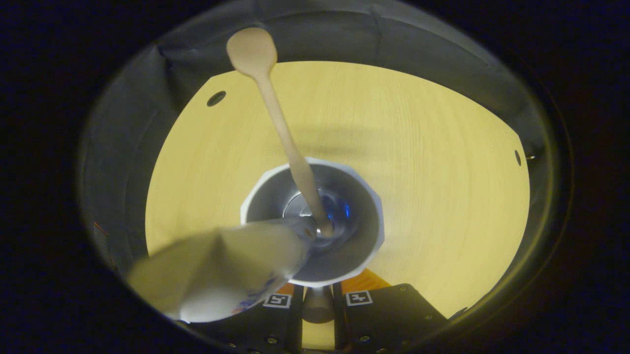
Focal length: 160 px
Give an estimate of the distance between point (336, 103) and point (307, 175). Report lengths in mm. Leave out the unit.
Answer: 205
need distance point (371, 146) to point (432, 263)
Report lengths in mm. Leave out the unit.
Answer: 223
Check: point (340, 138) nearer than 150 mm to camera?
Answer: nope
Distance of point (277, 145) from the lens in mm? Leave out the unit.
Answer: 223
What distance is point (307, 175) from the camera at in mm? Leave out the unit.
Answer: 90
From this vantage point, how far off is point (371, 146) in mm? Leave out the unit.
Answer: 208
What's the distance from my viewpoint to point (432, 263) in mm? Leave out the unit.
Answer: 155
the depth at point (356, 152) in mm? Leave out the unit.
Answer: 208
